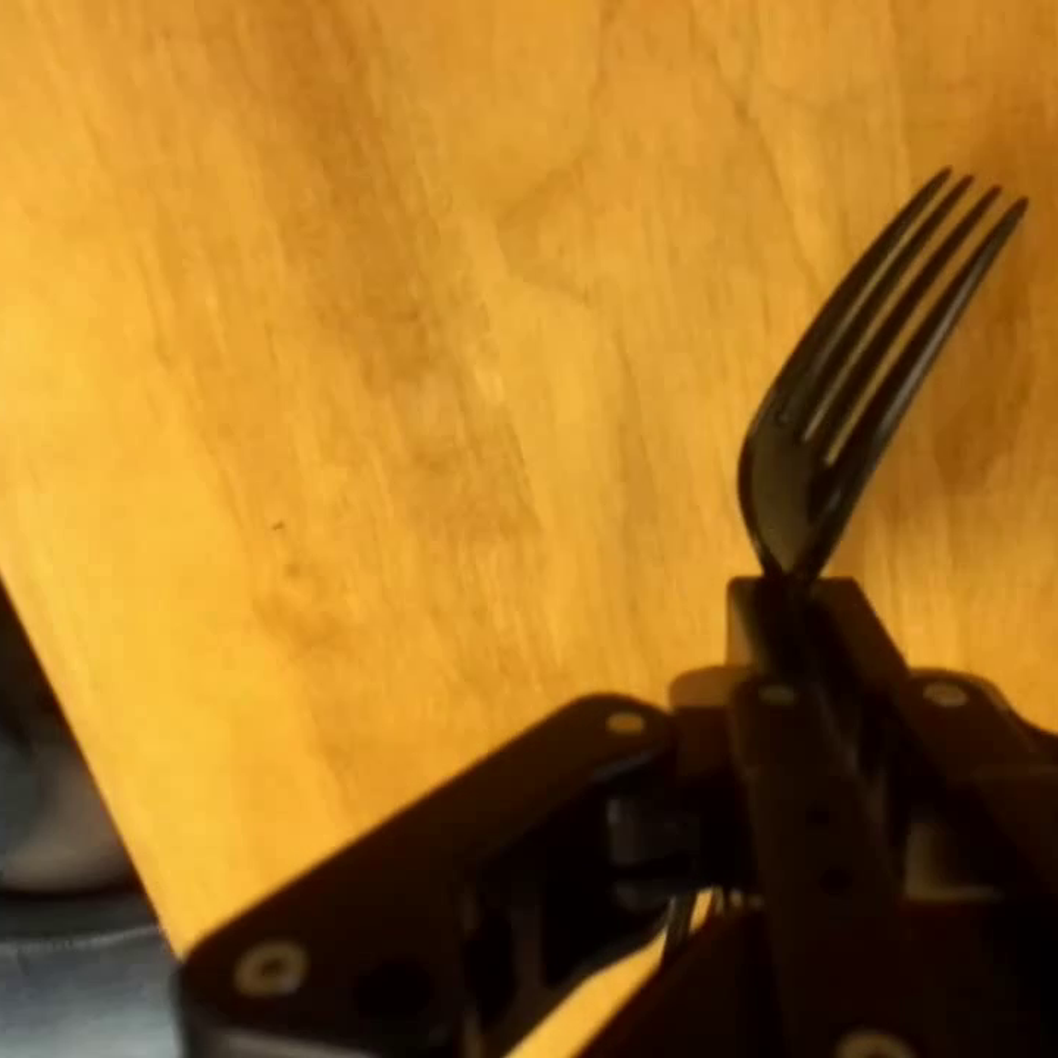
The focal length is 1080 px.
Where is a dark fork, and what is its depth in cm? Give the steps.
Location: (786, 492)
Opposite edges: (756, 551), (968, 175)
Size in pixels = √((968 - 756)² + (551 - 175)²) = 432 px
Actual size ≈ 6.6 cm
Distance from the camera = focal length · actual size / size in pixels = 1080 · 6.6 / 432 = 16.5 cm
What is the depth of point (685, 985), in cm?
8.6
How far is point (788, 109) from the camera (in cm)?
17.1
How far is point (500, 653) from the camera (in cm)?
23.4
